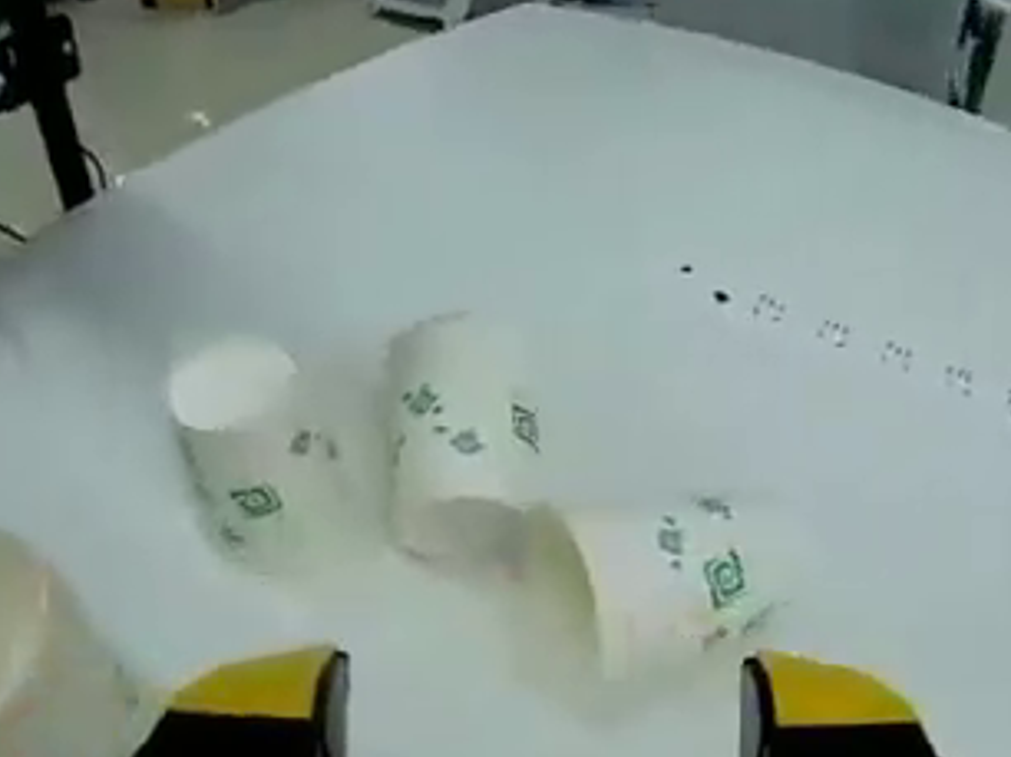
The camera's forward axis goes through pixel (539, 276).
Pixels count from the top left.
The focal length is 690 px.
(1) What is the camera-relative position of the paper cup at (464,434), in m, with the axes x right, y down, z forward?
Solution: (-0.027, 0.043, 0.254)
